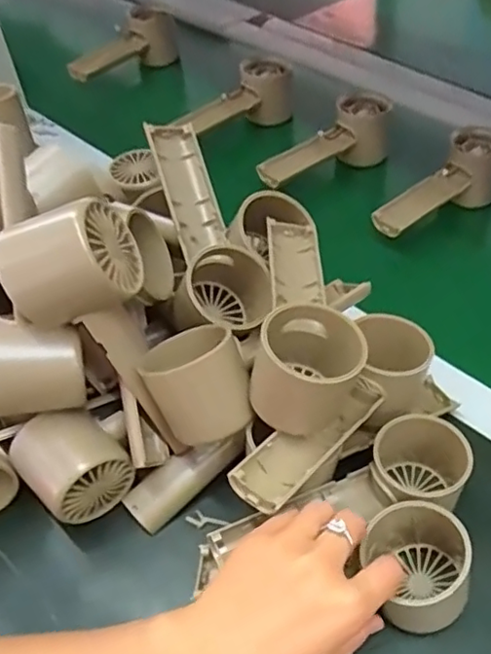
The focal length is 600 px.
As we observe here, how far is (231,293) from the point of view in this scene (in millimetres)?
444

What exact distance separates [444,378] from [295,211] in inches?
6.26

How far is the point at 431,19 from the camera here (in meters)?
1.14

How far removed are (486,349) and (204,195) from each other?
1.292ft

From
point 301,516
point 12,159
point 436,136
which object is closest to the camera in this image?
point 301,516

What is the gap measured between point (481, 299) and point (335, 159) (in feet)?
0.71

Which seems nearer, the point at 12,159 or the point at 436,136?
the point at 12,159

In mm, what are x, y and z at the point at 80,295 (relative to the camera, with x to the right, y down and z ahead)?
(-85, -14, 340)

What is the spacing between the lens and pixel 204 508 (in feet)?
1.27

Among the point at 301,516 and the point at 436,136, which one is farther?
the point at 436,136

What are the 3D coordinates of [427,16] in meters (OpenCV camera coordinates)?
(0.335, -0.550, 1.135)

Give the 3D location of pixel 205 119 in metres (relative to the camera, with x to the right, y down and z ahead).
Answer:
(-0.038, -0.220, 0.703)

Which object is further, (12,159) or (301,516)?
(12,159)

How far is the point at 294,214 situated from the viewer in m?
0.43

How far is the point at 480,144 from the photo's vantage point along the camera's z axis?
23.20 inches

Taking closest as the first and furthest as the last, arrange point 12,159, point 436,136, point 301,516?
point 301,516 < point 12,159 < point 436,136

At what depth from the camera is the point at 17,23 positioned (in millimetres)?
1408

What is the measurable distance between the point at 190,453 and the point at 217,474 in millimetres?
23

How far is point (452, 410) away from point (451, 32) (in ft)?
3.22

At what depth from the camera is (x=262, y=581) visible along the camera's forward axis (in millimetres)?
258

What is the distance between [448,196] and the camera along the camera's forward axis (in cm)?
55.0

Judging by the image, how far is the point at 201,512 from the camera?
0.38 meters

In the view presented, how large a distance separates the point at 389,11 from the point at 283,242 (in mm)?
904
